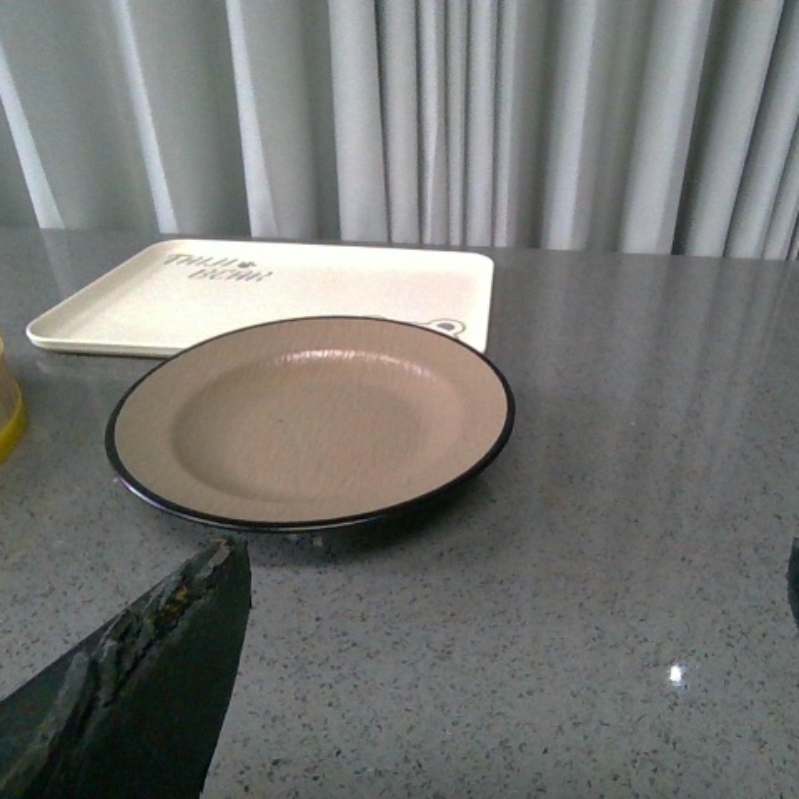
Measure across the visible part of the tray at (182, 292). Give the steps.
Real span: about 38.7 cm
Opposite edges: (67, 298), (490, 298)
Span in the image = 490 - 67 = 423 px
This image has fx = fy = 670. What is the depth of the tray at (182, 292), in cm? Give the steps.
Distance = focal length * real span / span in the image = 670 * 38.7 / 423 = 61.3 cm
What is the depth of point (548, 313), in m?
0.623
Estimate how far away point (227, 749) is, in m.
0.248
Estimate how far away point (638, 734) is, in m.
0.256
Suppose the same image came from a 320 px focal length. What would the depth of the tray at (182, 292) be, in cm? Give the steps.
Distance = focal length * real span / span in the image = 320 * 38.7 / 423 = 29.3 cm
